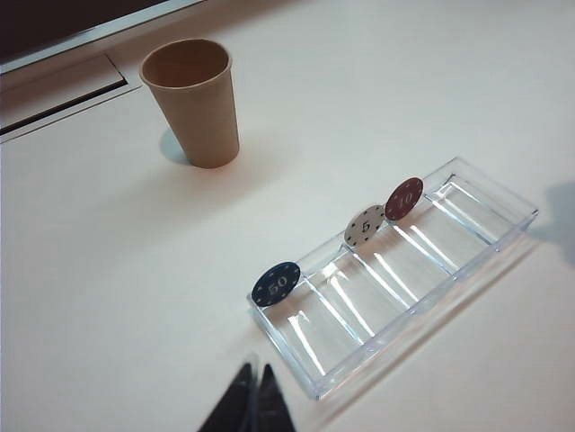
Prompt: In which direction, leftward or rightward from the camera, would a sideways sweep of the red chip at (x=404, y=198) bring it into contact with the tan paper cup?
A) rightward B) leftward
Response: B

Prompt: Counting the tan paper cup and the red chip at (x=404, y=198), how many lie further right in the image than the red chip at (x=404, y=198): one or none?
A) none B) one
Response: A

